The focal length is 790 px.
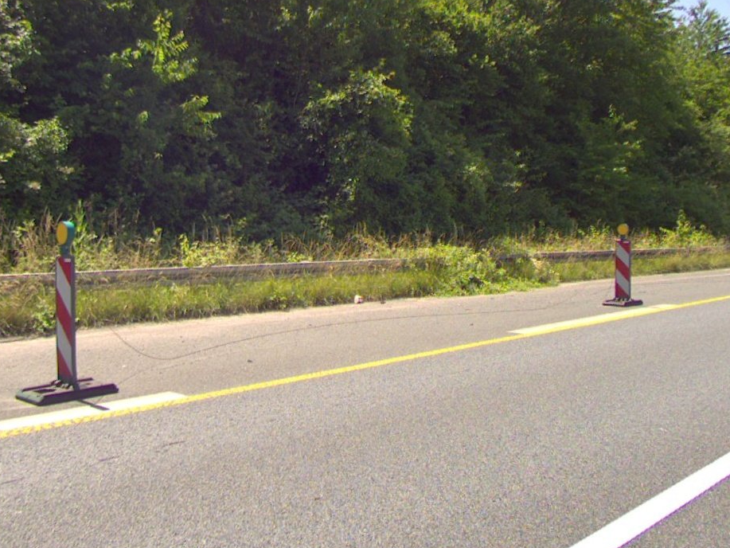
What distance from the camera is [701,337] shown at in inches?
444

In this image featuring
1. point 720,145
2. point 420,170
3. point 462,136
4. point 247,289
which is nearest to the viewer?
point 247,289

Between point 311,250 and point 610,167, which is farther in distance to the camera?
point 610,167

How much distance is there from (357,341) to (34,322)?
441 centimetres

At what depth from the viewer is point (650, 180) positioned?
34.7m

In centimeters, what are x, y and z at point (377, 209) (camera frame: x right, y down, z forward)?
(30, -168, 2169)

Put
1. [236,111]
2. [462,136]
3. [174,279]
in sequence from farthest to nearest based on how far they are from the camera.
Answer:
1. [462,136]
2. [236,111]
3. [174,279]

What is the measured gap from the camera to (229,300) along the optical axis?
43.6ft

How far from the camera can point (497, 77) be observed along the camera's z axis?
29.9 metres

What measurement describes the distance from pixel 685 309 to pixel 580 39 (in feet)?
95.8

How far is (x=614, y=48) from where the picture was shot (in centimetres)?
3707

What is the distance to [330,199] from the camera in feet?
68.7

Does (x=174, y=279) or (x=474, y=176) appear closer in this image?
(x=174, y=279)

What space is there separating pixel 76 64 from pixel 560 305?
1060 centimetres

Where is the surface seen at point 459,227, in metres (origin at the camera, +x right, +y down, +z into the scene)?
(2.63, -1.32, 23.41)

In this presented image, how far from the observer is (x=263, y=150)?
21.4 m

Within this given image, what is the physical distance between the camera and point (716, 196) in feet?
130

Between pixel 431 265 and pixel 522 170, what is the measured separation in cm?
1270

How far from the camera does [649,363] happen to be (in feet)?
29.7

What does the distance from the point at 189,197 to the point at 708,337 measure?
10603 mm

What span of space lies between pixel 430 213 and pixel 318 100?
4581 millimetres

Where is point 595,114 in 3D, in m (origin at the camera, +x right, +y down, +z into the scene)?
(10.55, -7.24, 38.74)

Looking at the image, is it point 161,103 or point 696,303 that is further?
point 161,103
